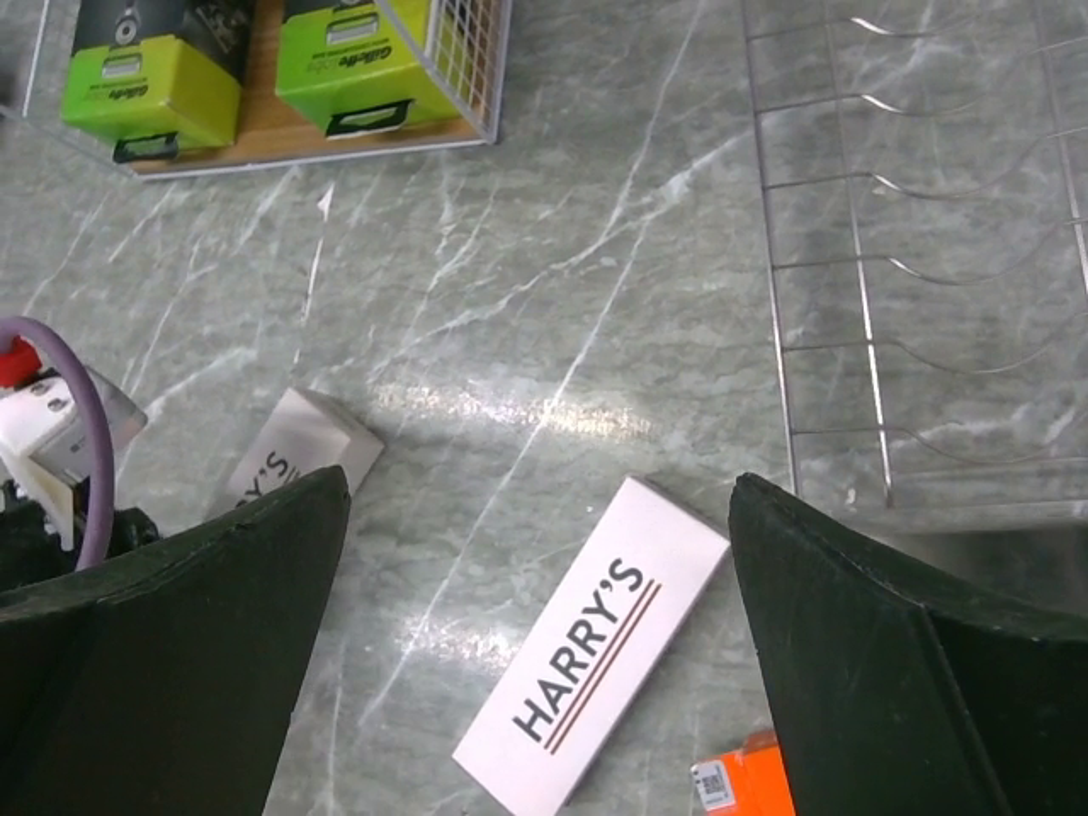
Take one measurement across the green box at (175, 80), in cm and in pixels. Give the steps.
Physical span ≈ 11.0 cm
Edges: (68, 80), (242, 80)
Span in pixels = 242 - 68 = 174 px
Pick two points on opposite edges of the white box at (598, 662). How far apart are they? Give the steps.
Physical span ≈ 5.6 cm
Edges: (535, 622), (637, 686)
Span in pixels = sqrt((637 - 535)^2 + (686 - 622)^2) = 120 px
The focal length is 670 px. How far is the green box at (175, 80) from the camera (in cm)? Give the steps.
Depth = focal length * physical span / span in pixels = 670 * 11.0 / 174 = 42.4 cm
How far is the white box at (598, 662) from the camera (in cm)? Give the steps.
Depth = focal length * physical span / span in pixels = 670 * 5.6 / 120 = 31.3 cm
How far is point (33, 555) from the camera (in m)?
0.289
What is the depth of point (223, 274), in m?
0.464
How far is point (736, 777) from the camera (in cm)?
30.0
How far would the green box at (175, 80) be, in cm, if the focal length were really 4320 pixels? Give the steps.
Depth = focal length * physical span / span in pixels = 4320 * 11.0 / 174 = 273.1 cm
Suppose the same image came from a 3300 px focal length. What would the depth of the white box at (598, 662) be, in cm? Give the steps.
Depth = focal length * physical span / span in pixels = 3300 * 5.6 / 120 = 154.0 cm
